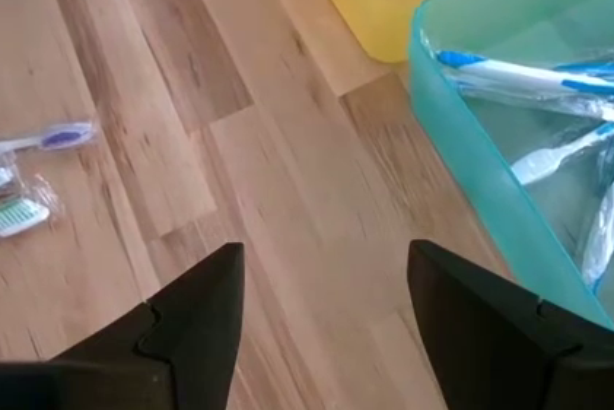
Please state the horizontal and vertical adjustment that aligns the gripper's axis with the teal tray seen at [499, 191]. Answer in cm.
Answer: The alignment correction needed for the teal tray seen at [499, 191] in the gripper frame is 7.9 cm right and 2.2 cm down.
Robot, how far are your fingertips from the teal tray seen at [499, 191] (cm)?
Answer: Around 12.3 cm to the teal tray seen at [499, 191].
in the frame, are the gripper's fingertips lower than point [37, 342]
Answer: No.
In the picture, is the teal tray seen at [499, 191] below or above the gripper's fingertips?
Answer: The teal tray seen at [499, 191] appears above the gripper's fingertips in the picture.
